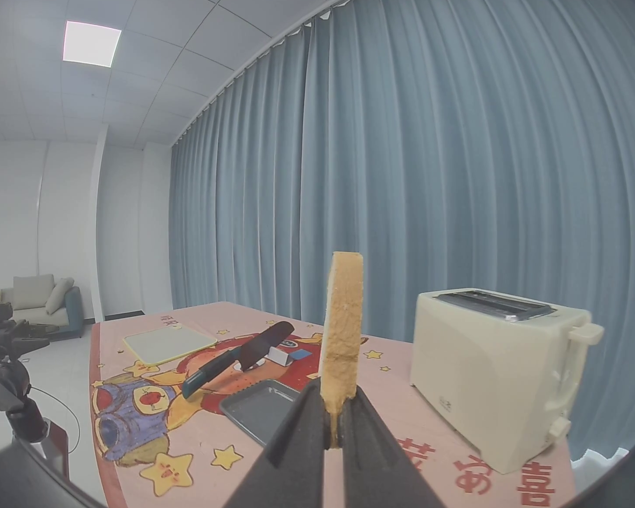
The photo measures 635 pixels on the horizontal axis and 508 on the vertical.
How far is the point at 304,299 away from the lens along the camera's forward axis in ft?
4.43

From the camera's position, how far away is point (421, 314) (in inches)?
12.09

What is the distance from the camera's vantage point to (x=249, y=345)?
404 millimetres

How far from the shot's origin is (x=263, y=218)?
5.370ft

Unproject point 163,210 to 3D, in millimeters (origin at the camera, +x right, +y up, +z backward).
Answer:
(-2526, 734, -3323)

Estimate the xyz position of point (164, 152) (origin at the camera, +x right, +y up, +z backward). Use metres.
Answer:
(-2.597, 1.719, -3.291)

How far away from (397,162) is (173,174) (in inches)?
143.35

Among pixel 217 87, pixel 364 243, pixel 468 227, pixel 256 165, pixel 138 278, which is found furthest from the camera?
pixel 138 278

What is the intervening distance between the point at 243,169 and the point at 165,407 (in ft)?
6.10

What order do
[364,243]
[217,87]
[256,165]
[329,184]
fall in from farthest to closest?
[217,87], [256,165], [329,184], [364,243]

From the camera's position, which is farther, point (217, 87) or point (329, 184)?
point (217, 87)

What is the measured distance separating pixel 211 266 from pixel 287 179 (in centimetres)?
136.6

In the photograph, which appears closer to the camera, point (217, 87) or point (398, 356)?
point (398, 356)

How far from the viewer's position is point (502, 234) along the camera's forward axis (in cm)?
71.6

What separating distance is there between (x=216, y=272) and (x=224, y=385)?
204.7cm

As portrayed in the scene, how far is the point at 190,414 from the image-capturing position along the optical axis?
0.26 metres

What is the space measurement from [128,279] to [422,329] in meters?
4.25

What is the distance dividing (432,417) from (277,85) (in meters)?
2.10

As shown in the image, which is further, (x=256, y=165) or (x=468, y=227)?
(x=256, y=165)

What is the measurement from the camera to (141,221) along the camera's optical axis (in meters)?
3.11

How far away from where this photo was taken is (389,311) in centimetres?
104.1

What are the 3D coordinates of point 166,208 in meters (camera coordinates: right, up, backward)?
(-2.483, 0.757, -3.346)

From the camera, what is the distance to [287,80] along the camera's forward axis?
58.41 inches
